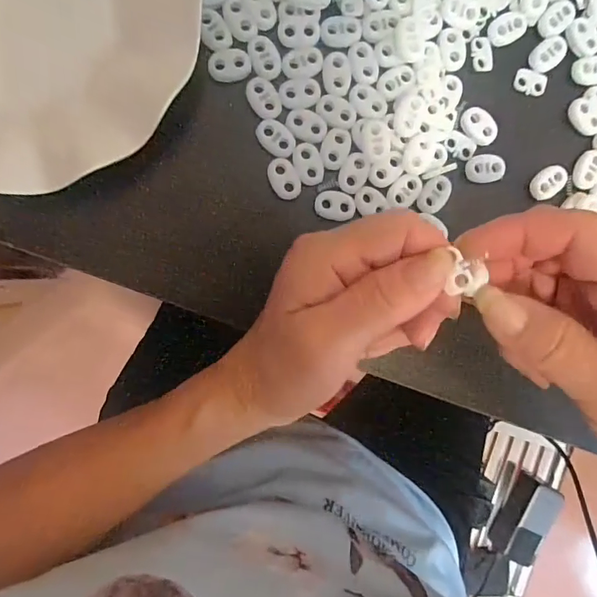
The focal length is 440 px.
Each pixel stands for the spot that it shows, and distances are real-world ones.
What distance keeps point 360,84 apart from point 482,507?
0.68m

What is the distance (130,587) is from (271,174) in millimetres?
200

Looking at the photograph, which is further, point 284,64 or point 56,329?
point 56,329

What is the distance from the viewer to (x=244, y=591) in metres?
0.19

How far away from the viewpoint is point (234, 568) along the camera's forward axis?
0.670 feet

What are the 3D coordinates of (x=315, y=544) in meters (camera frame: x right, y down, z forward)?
(0.010, 0.140, 0.249)

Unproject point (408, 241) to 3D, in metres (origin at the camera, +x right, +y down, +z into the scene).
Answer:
(0.043, -0.023, 0.172)

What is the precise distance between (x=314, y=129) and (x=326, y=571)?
0.769 feet

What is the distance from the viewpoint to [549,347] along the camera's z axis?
164 mm

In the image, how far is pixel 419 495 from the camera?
0.41 meters

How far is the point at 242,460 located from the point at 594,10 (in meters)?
0.35

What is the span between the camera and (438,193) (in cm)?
24.4

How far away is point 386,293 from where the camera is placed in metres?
0.16

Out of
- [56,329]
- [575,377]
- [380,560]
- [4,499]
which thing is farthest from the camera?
[56,329]

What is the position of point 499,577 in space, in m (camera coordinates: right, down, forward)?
(0.323, 0.449, 0.703)

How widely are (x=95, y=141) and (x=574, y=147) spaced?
272 millimetres

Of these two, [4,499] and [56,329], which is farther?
[56,329]

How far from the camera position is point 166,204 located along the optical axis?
0.754 feet

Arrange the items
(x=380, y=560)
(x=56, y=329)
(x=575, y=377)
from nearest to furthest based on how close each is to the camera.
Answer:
1. (x=575, y=377)
2. (x=380, y=560)
3. (x=56, y=329)

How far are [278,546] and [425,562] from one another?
0.13m

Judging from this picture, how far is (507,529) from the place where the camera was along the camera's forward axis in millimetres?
710

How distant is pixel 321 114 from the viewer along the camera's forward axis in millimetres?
237

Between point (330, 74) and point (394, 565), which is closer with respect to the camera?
point (330, 74)
